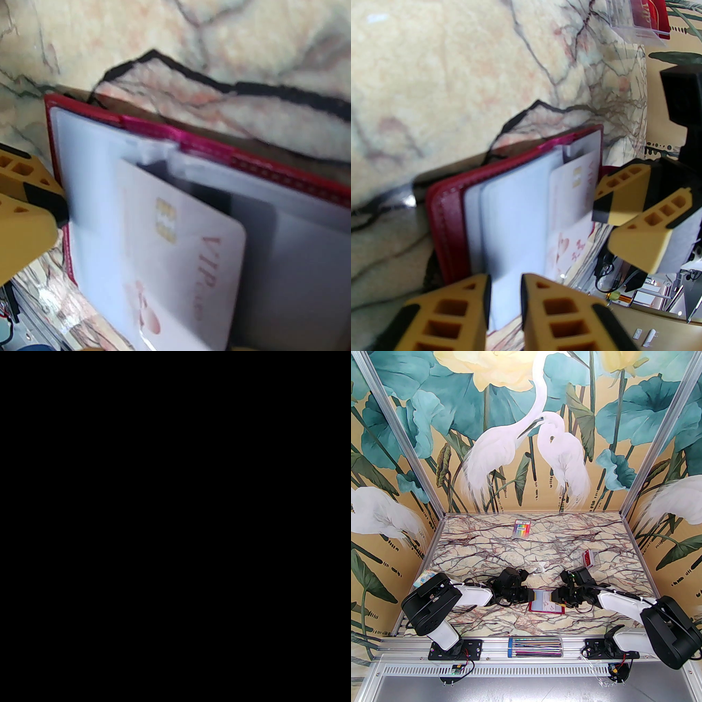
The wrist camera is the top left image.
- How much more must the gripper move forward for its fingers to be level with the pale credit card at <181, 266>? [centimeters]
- 1.8 centimeters
